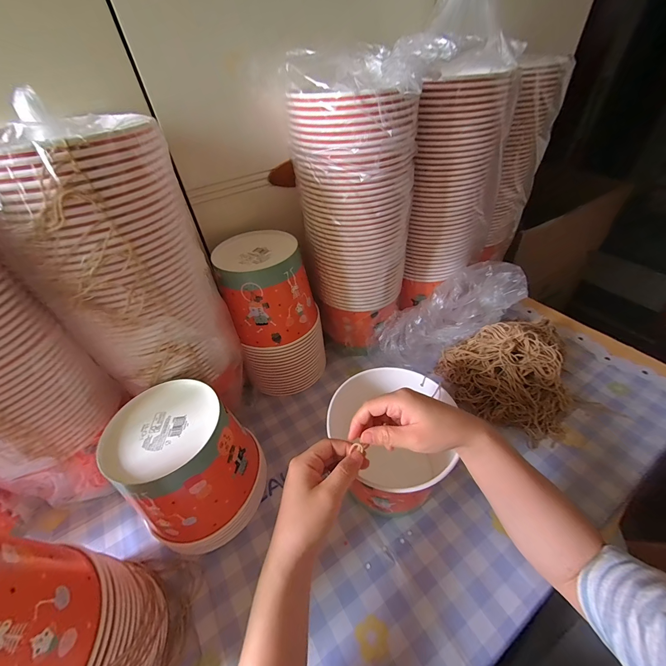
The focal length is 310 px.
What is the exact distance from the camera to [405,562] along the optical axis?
14.99 inches

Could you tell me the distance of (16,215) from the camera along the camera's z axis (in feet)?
0.795

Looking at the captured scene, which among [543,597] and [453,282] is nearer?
[543,597]

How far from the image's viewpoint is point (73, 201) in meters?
0.253

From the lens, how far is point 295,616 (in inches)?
10.00

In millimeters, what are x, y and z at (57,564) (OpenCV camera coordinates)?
(-230, 193, 256)

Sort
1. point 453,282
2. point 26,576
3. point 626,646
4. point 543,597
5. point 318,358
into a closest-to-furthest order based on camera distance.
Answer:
point 26,576 < point 626,646 < point 543,597 < point 453,282 < point 318,358

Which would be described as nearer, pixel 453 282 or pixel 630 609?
pixel 630 609

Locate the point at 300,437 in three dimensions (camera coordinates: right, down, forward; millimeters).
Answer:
(-55, 177, 518)

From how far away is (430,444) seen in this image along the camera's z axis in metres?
0.287

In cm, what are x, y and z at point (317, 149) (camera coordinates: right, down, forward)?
(-1.9, -23.0, 38.5)

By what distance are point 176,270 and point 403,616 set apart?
1.535 feet

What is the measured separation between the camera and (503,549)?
0.382 meters

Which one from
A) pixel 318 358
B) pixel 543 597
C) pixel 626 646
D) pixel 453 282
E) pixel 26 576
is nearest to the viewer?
pixel 26 576

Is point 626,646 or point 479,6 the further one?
point 479,6

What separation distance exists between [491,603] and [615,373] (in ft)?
1.569

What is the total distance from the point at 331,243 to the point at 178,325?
0.241 m

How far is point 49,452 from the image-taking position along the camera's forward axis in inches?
13.92

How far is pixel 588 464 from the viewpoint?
17.92 inches

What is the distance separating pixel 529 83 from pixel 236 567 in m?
0.813

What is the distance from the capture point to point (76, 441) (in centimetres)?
37.5

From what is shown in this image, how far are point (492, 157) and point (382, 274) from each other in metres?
0.237

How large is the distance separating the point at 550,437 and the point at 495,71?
528mm
